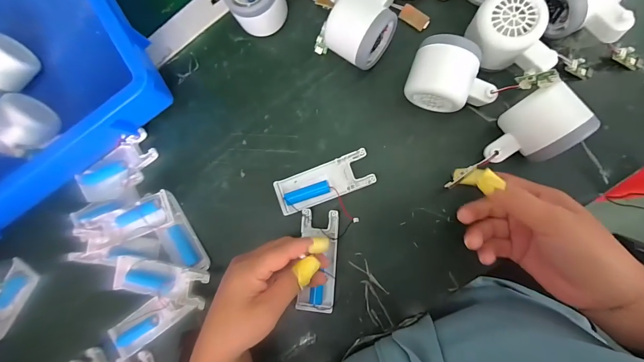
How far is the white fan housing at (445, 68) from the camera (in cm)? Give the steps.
Edges: (403, 88), (496, 88)
Real size ≈ 9.0 cm
Size in the image = 496 - 403 = 93 px
Focal length ≈ 300 px
Depth = focal length × real size / size in the image = 300 × 9.0 / 93 = 29.0 cm
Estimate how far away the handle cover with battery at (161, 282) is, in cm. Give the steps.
Edges: (116, 262), (207, 282)
Real size ≈ 10.4 cm
Size in the image = √((207 - 116)² + (282 - 262)²) = 93 px
Depth = focal length × real size / size in the image = 300 × 10.4 / 93 = 33.5 cm
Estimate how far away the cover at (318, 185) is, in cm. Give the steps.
Edges: (281, 209), (374, 174)
Real size ≈ 10.8 cm
Size in the image = √((374 - 281)² + (209 - 174)²) = 99 px
Depth = focal length × real size / size in the image = 300 × 10.8 / 99 = 32.7 cm
